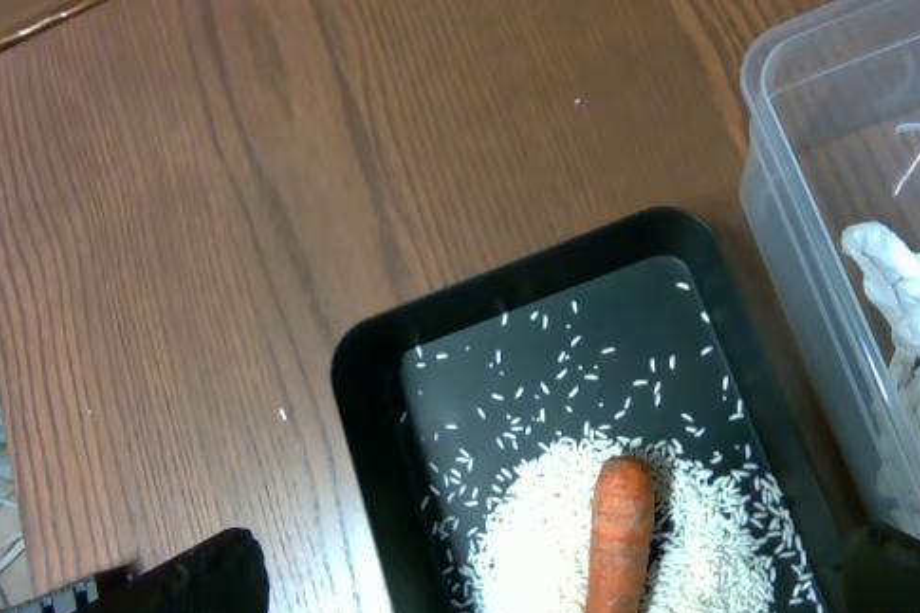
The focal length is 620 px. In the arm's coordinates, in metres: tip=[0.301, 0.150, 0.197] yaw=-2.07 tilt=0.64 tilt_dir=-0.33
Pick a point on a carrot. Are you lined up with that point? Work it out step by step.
Carrot: pixel (623, 522)
Going straight down, the gripper lands at: (597, 489)
Offset right in the picture ~ 0.011 m
Offset up in the picture ~ -0.013 m
Picture right, in the arm's axes = (cos(yaw), sin(yaw)) = (cos(-2.07), sin(-2.07)) = (-0.479, -0.878)
Picture up, in the arm's axes = (-sin(yaw), cos(yaw)) = (0.878, -0.479)
Move = offset right * picture right + offset up * picture up = 0.011 * (-0.479, -0.878) + (-0.013) * (0.878, -0.479) = (-0.017, -0.003) m
New position = tip + move = (0.301, 0.150) + (-0.017, -0.003) = (0.284, 0.147) m
Length of the move = sqrt((-0.017)**2 + (-0.003)**2) = 0.017 m
Lined up (within 0.02 m)? 0.017 < 0.02, so yes
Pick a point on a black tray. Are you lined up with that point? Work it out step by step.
Black tray: pixel (406, 391)
Going straight down, the gripper lands at: (597, 489)
Offset right in the picture ~ -0.099 m
Offset up in the picture ~ 0.046 m
Picture right, in the arm's axes = (cos(yaw), sin(yaw)) = (cos(-2.07), sin(-2.07)) = (-0.479, -0.878)
Picture up, in the arm's axes = (-sin(yaw), cos(yaw)) = (0.878, -0.479)
Move = offset right * picture right + offset up * picture up = -0.099 * (-0.479, -0.878) + 0.046 * (0.878, -0.479) = (0.088, 0.065) m
New position = tip + move = (0.301, 0.150) + (0.088, 0.065) = (0.389, 0.215) m
Length of the move = sqrt(0.088**2 + 0.065**2) = 0.109 m
Lined up (within 0.02 m)? 0.109 >= 0.02, so no
